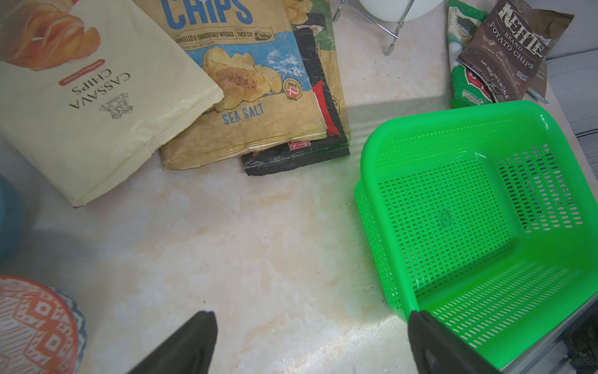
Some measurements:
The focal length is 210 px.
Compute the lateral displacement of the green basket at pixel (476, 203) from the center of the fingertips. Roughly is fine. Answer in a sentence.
It's 302 millimeters to the right.
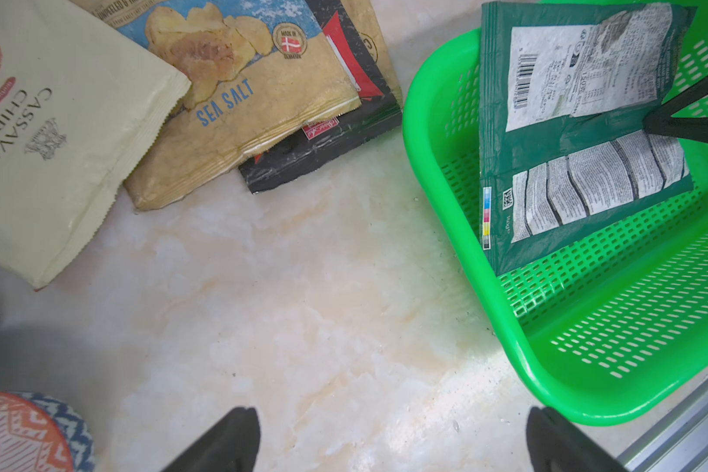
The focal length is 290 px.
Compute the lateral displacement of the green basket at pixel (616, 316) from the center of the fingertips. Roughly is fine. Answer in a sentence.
It's 205 millimeters to the right.
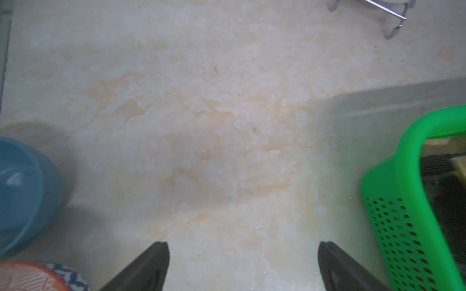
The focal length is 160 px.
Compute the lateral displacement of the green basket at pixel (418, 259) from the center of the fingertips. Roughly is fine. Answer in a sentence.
It's 160 millimeters to the right.
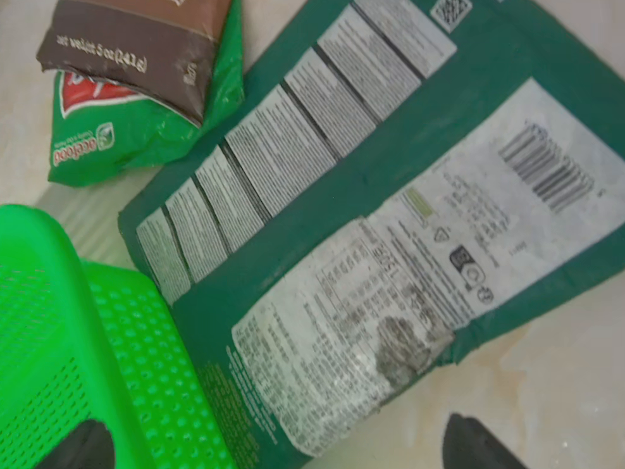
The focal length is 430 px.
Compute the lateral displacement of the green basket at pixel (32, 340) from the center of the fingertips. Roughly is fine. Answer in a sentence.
It's 169 millimeters to the left.
